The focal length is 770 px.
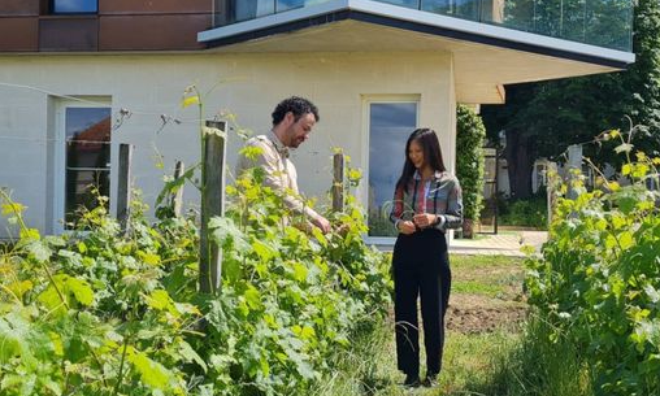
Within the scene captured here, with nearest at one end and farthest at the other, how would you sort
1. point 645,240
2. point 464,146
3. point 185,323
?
1. point 185,323
2. point 645,240
3. point 464,146

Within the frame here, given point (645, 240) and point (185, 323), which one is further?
point (645, 240)

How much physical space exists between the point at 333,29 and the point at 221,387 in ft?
28.2

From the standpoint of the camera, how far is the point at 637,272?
3292mm

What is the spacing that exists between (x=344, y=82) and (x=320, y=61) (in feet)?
1.82

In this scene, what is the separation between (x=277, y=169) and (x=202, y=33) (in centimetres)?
841

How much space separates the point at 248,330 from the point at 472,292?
19.8ft

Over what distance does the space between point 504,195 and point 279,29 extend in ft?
71.8

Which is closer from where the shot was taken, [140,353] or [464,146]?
[140,353]

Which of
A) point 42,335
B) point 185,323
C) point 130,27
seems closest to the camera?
point 42,335

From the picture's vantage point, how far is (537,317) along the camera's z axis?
4.84 meters

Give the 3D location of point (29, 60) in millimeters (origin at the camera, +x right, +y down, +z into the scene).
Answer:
(-5199, -2381, 13420)

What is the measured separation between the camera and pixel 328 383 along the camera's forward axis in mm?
3679

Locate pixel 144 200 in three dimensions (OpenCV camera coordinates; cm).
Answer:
(-302, 4, 1261)

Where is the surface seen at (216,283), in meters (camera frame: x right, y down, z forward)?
(-0.43, 0.33, 2.94)

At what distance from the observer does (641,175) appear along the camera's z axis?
4007 mm

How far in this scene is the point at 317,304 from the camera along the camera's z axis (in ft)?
13.1

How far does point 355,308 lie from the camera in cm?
476

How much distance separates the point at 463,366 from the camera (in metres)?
5.09

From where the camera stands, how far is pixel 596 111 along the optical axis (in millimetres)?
27129

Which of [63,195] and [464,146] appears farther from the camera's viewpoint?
[464,146]

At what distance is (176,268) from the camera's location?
310 cm

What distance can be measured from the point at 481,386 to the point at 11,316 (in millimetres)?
3228
